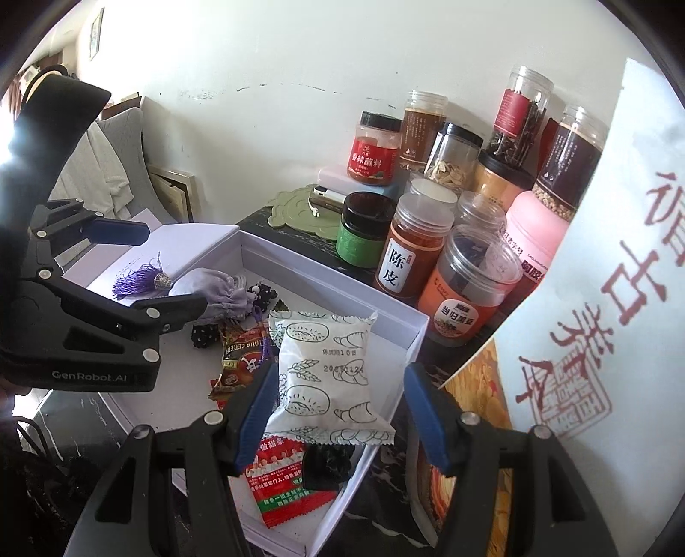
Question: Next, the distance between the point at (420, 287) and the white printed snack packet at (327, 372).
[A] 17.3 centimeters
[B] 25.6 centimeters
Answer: [A]

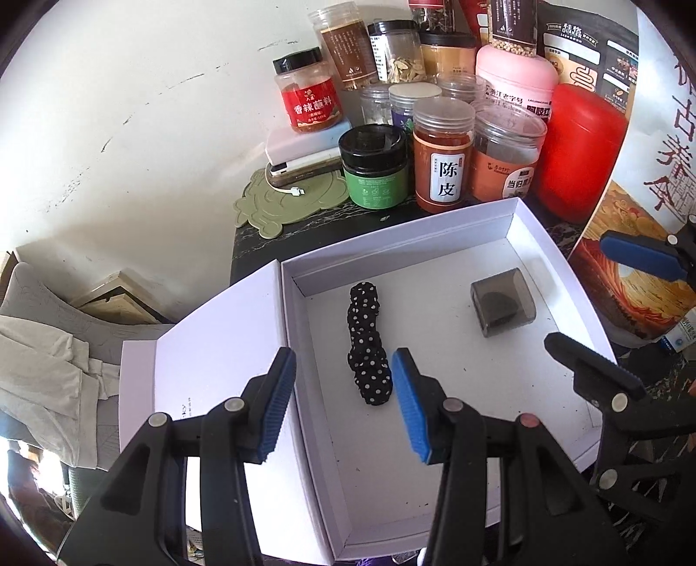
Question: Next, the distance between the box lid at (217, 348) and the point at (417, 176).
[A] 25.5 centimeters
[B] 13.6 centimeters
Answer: [A]

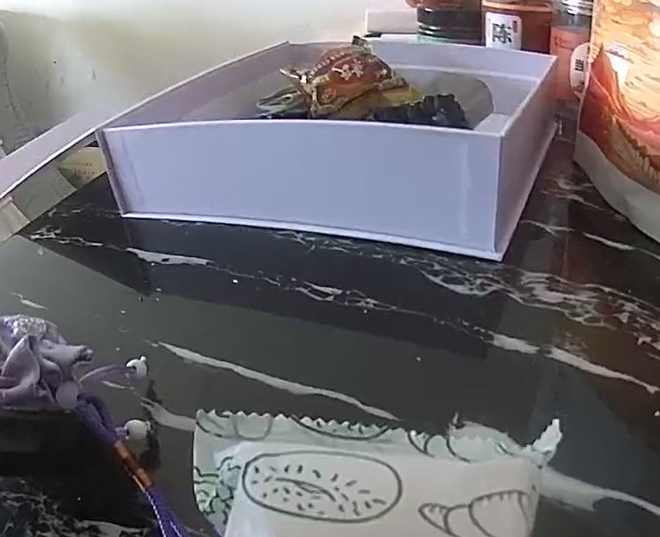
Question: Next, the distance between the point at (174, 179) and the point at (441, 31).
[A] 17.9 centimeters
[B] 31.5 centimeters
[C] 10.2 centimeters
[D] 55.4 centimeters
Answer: [B]

